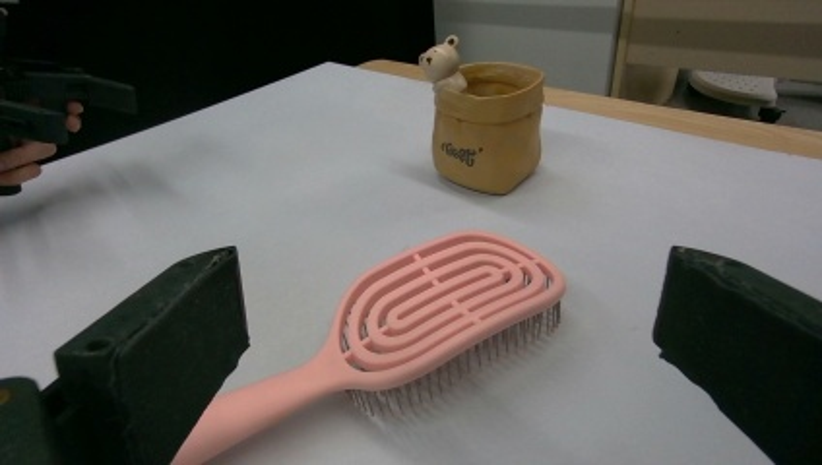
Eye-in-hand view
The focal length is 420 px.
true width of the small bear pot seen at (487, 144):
7 cm
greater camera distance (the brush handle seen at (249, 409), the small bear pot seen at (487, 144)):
The small bear pot
